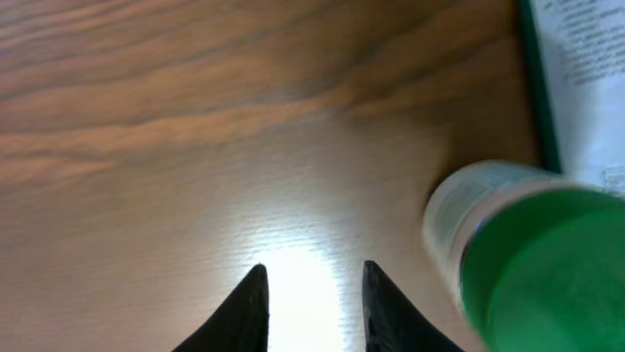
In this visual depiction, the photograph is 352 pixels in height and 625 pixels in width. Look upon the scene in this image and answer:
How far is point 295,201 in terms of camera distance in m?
0.179

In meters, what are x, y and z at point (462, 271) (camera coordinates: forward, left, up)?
(0.110, -0.053, -0.034)

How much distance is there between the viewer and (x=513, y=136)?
159 mm

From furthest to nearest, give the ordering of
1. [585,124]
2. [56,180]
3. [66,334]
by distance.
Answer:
[66,334] > [56,180] > [585,124]

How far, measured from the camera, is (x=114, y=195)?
19.2 cm

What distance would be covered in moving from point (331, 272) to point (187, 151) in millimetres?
108

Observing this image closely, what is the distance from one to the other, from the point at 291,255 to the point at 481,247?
0.358ft

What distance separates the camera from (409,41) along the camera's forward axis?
15.7 centimetres

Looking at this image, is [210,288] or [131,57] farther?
[210,288]

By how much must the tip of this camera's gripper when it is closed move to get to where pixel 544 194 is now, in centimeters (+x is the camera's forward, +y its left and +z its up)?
(0.5, -7.5, 2.9)

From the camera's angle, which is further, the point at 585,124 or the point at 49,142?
the point at 49,142

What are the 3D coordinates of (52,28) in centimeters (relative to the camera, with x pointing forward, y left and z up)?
(17.8, 14.6, 8.3)

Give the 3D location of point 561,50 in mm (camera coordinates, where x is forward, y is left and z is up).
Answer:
(142, -114, 56)

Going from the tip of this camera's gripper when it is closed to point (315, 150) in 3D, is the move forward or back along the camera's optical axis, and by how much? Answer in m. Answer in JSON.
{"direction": "forward", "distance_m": 0.078}

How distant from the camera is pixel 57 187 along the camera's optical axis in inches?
7.73

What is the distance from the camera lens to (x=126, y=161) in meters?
0.187

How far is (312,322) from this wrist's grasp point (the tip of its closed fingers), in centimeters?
11.2

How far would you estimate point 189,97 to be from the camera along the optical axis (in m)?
0.176

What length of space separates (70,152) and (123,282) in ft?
0.288

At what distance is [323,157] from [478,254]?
9.1 centimetres

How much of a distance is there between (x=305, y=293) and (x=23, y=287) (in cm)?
19.3

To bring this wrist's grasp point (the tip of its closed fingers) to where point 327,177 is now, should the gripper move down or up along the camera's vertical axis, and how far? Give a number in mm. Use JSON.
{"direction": "up", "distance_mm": 33}

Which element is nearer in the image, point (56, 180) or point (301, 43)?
point (301, 43)

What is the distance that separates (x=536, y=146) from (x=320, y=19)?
0.415 ft

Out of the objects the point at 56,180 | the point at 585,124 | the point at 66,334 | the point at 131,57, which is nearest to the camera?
the point at 585,124

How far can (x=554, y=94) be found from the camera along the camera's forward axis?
0.480 feet

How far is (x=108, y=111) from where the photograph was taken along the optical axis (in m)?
0.183
